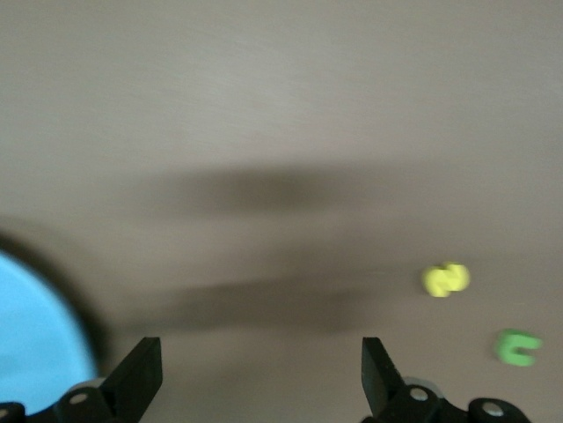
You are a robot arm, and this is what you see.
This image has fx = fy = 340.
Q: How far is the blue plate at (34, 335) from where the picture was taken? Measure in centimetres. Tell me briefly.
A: 21.4 cm, roughly.
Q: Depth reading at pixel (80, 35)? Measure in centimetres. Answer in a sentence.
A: The depth is 19.1 cm.
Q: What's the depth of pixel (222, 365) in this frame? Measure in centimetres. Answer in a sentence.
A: Pixel (222, 365) sits about 24.0 cm away.
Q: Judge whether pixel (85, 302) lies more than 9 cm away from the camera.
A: Yes.
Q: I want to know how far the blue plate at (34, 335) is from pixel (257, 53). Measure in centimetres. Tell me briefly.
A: About 22.3 cm apart.
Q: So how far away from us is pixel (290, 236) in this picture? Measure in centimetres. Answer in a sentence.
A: The camera is 22.3 cm from pixel (290, 236).
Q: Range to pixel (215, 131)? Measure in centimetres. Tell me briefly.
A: 20.7 cm.
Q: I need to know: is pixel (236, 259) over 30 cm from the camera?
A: No.
